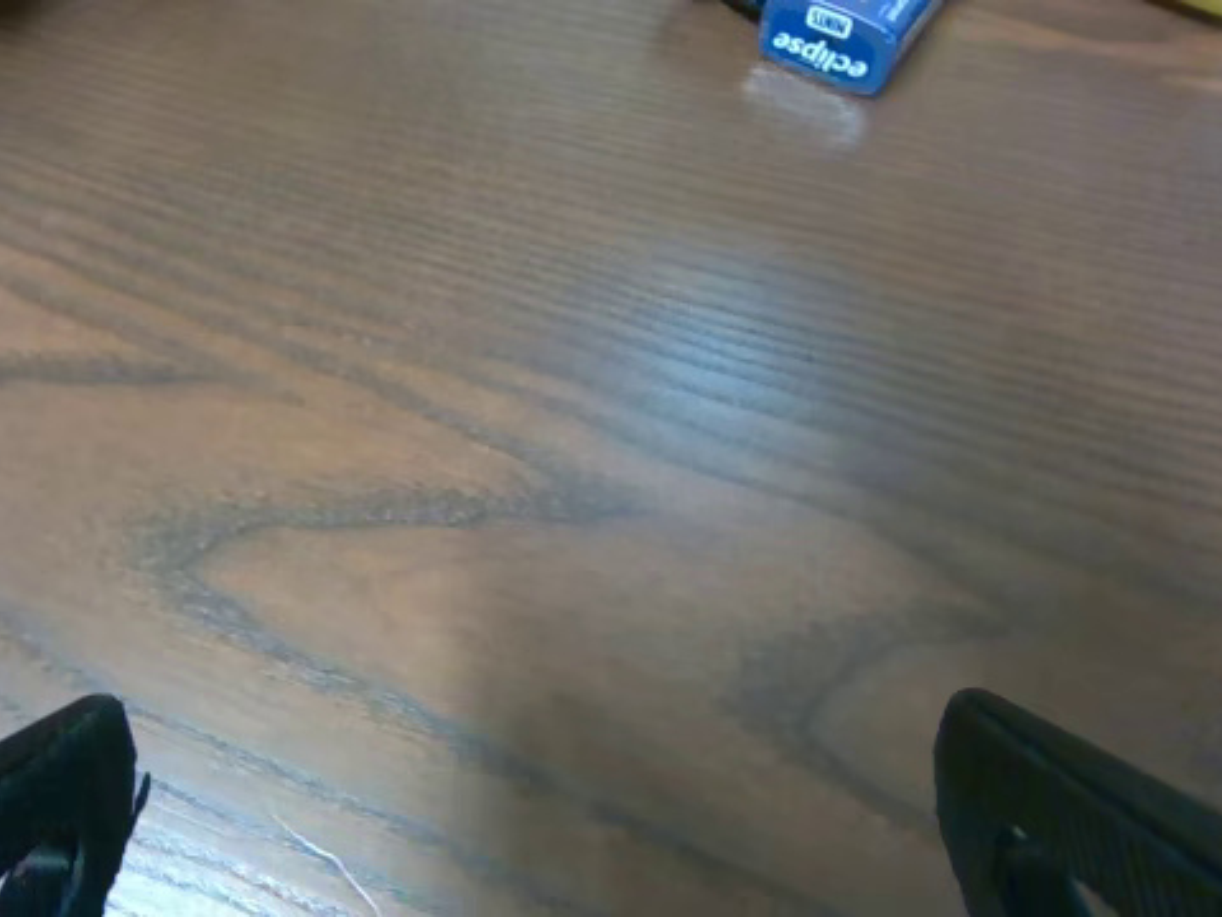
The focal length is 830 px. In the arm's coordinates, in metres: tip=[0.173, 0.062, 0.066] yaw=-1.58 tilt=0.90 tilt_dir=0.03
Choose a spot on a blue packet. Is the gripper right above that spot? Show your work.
Blue packet: pixel (838, 39)
Spot straight below the gripper: (540, 808)
Offset right in the image ≈ 0.085 m
Offset up in the image ≈ 0.200 m
Image right, in the arm's axes = (cos(yaw), sin(yaw)) = (cos(-1.58), sin(-1.58)) = (-0.009, -1.000)
Image up, in the arm's axes = (-sin(yaw), cos(yaw)) = (1.000, -0.009)
Move = offset right × image right + offset up × image up = 0.085 × (-0.009, -1.000) + 0.200 × (1.000, -0.009) = (0.199, -0.087) m
Goal = tip + move = (0.173, 0.062) + (0.199, -0.087) = (0.372, -0.025) m
Distance to move = √(0.199² + (-0.087)²) = 0.217 m
Lined up (within 0.02 m)? 0.217 ≥ 0.02, so no
